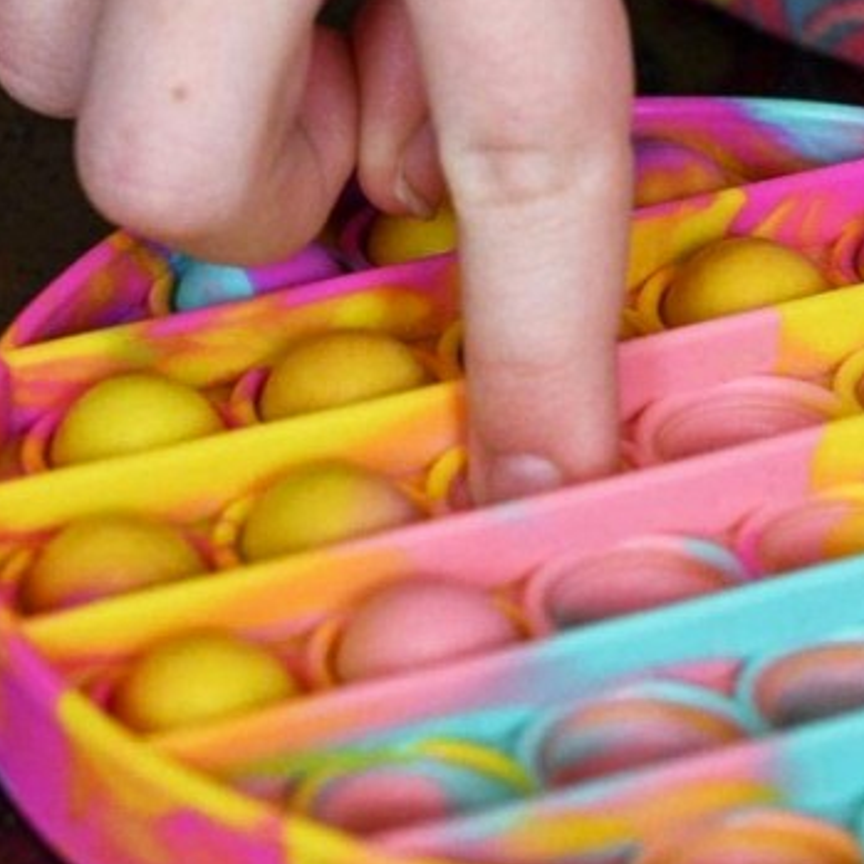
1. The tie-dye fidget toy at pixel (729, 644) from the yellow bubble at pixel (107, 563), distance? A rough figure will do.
Close to 5 cm.
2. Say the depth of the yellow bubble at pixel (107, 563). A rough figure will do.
Looks like 35 cm.
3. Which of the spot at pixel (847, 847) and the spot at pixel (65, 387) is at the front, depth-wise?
The closer one is the spot at pixel (847, 847).
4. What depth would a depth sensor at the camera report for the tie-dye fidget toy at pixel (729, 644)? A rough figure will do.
34 cm or so.
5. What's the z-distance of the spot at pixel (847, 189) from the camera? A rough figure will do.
Estimated at 40 cm.
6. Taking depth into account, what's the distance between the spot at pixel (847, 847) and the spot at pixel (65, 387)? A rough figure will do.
9 cm or so.
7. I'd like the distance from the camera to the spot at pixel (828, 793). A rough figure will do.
Maybe 33 cm.
